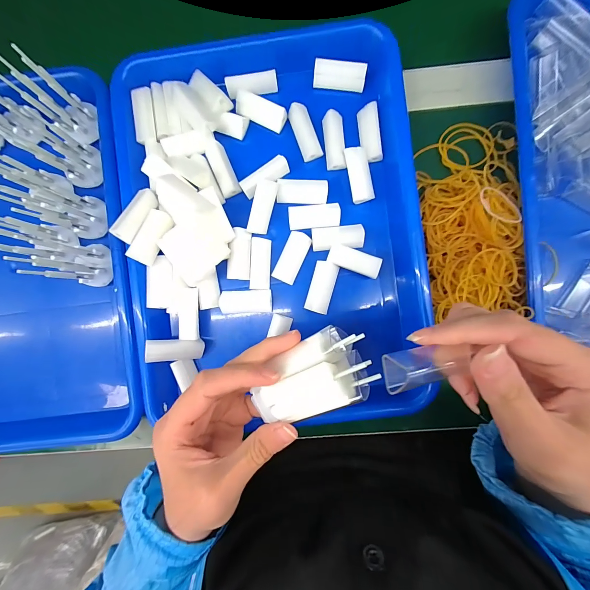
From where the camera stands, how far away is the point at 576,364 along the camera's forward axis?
128mm

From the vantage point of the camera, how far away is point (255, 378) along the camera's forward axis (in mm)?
155

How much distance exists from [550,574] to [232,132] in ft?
1.254

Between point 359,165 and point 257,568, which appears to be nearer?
point 257,568

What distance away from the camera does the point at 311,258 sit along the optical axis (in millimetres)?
258

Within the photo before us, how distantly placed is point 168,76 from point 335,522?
1.221 ft

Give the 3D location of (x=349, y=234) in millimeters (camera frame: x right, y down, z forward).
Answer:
(48, -53, 250)

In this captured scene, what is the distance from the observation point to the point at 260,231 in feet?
0.833

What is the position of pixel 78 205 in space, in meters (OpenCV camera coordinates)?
(-0.199, -0.082, 0.261)

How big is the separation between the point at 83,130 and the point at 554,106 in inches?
16.19

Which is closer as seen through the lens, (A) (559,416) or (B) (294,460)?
(A) (559,416)

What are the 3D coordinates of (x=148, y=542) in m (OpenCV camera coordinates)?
(-0.095, 0.160, 0.184)

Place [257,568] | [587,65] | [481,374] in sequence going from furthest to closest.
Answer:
[587,65] > [257,568] > [481,374]

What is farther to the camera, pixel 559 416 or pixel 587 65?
pixel 587 65

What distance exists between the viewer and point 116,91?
9.66 inches

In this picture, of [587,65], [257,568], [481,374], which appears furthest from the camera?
[587,65]

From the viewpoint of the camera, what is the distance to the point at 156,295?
24.8 cm

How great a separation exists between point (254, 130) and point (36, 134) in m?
0.211

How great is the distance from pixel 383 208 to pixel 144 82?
0.240m

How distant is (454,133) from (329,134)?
120mm

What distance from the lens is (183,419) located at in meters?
0.161

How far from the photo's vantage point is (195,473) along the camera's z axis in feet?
0.527

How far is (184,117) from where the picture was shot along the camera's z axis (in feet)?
0.812
